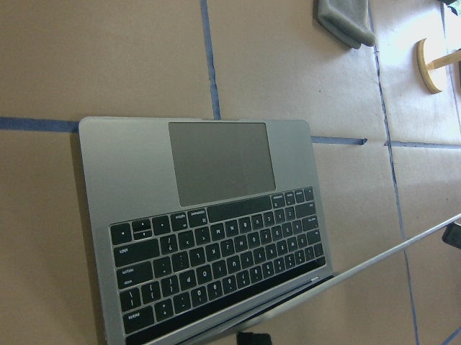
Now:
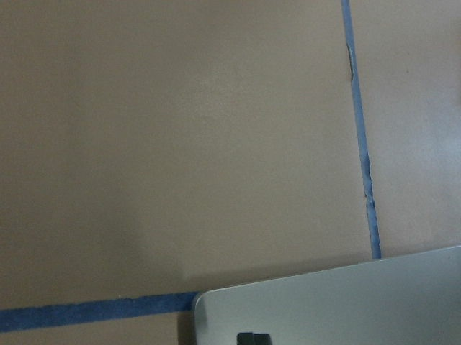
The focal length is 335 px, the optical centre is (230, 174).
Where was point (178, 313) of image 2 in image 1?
[69, 133]
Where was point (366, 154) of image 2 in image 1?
[210, 52]
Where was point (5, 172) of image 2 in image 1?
out of view
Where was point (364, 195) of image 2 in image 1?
[209, 79]
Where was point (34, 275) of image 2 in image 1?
out of view
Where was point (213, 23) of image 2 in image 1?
out of view
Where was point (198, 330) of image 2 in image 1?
[83, 141]
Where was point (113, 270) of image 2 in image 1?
[19, 100]
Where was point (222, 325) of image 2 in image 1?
[100, 141]
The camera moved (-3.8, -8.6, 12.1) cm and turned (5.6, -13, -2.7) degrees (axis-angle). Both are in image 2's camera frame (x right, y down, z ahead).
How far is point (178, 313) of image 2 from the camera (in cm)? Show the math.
Match in image 1: (69, 133)
Lens distortion: small
Without the rotation = (69, 133) rotated by (-5.6, 13, 2.7) degrees = (157, 163)
Parallax in y = 163 - 313 = -150 px
Pixels from centre = 163 - 174 = -11 px
Depth = (focal length × move down - pixels from centre × move ahead) / parallax = (335 × (-8.6) - (-11) × 12.1) / (-150) = (-2881 - (-133.1)) / (-150) = -2747.9 / (-150) = 18.3 cm
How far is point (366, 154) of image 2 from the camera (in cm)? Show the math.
Match in image 1: (210, 52)
Lens distortion: small
Without the rotation = (210, 52) rotated by (-5.6, 13, 2.7) degrees = (291, 88)
Parallax in x = 291 - 366 = -75 px
Pixels from centre = 291 - 230 = 61 px
Depth = (focal length × move right - pixels from centre × move ahead) / parallax = (335 × (-3.8) - 61 × 12.1) / (-75) = (-1273 - 738.1) / (-75) = -2011.1 / (-75) = 26.8 cm
